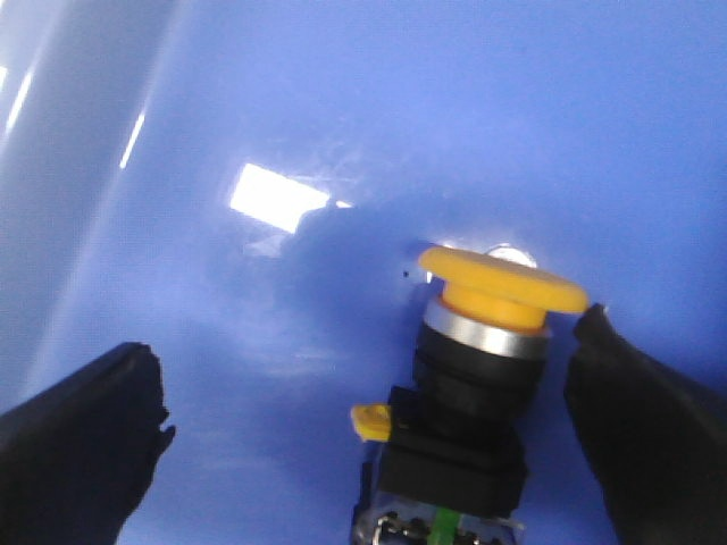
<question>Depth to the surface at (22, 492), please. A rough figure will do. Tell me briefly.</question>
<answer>0.07 m from the camera.</answer>
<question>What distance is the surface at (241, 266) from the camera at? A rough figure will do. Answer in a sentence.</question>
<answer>The depth is 0.15 m.</answer>
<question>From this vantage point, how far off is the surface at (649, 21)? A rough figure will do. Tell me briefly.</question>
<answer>Estimated at 0.15 m.</answer>
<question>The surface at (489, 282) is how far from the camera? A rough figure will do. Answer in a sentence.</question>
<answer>The surface at (489, 282) sits about 0.11 m away.</answer>
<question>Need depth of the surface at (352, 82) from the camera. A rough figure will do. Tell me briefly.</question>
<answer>Around 0.15 m.</answer>
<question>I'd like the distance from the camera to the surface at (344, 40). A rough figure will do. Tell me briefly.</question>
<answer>Depth: 0.15 m.</answer>
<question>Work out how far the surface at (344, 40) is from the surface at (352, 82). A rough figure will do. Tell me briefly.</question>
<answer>0.01 m or so.</answer>
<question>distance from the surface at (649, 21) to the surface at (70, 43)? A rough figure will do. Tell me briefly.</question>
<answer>Estimated: 0.14 m.</answer>
